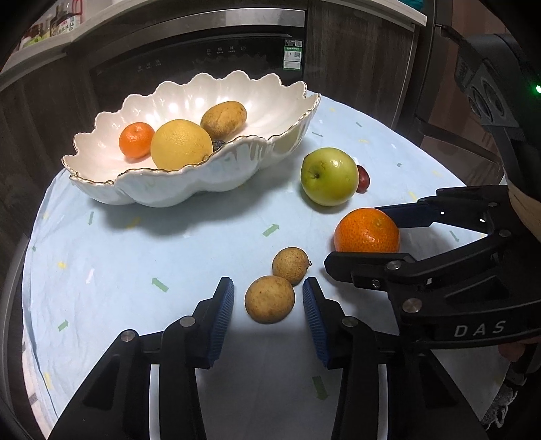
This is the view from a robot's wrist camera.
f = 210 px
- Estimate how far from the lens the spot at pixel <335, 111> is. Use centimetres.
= 31.2
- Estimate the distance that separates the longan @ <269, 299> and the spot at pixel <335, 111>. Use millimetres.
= 345
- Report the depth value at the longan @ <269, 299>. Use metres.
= 0.101
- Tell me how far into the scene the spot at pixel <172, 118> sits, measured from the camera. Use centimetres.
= 25.8
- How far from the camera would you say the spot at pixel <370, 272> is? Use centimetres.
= 9.0
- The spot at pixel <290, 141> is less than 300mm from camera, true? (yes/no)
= yes
